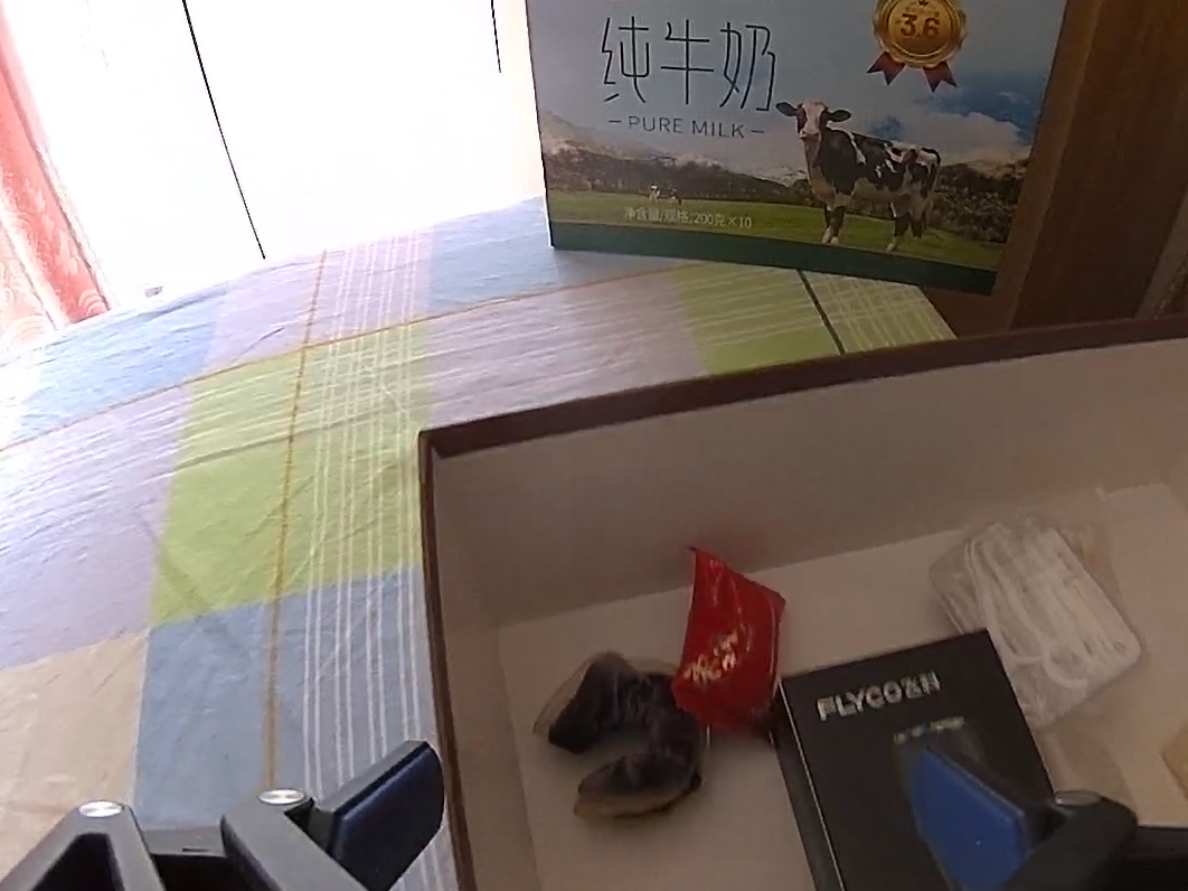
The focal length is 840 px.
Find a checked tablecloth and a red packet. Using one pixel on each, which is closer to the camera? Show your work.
Checked tablecloth: pixel (247, 465), depth ≈ 39.7 cm
Red packet: pixel (728, 640), depth ≈ 29.6 cm
Depths: 29.6 < 39.7
Closer: red packet
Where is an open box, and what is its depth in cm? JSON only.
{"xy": [920, 422], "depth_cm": 29.6}
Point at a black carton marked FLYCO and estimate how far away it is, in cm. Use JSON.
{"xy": [874, 722], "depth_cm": 26.8}
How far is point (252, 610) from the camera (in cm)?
34.7
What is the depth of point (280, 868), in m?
0.079
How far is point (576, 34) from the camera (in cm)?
37.5
